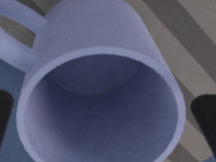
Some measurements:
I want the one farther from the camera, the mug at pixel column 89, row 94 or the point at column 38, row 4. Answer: The mug at pixel column 89, row 94.
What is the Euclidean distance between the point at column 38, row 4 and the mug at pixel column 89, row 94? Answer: 6.7 cm.
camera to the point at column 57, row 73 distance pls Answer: 20.9 cm.
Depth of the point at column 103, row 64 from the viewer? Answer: 20.9 cm.
